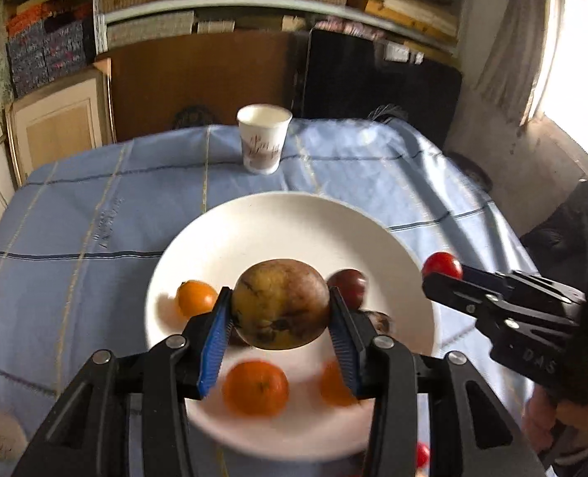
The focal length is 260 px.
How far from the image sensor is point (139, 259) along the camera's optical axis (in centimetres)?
23.7

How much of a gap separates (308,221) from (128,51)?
43.21 inches

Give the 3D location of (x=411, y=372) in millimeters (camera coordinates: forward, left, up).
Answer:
(64, -36, -41)

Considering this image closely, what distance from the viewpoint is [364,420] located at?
0.15 meters

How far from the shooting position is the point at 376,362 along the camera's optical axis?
0.07 m

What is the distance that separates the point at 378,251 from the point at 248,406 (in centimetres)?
19.9

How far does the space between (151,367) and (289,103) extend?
122.3 cm

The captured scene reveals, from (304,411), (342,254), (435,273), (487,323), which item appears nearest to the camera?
(487,323)

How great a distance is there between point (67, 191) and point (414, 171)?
0.60 m

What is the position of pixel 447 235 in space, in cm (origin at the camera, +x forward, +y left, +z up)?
(32.8, -22.8, 0.3)

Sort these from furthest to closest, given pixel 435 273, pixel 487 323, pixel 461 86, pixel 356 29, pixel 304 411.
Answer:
pixel 461 86
pixel 356 29
pixel 304 411
pixel 435 273
pixel 487 323

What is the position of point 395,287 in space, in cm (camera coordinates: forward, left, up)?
(24.4, -10.5, -5.0)

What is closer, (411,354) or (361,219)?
(411,354)

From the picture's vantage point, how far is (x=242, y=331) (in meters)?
0.11

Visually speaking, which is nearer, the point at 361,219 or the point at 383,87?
the point at 361,219

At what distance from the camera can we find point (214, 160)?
36.7cm

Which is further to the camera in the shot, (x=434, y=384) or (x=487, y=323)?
(x=487, y=323)

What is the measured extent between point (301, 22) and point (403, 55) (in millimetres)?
519

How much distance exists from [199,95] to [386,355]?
116.7 centimetres

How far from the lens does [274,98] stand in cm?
104.6

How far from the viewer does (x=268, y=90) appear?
1.01 metres

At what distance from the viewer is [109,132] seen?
0.80 m

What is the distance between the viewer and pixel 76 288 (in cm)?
19.6
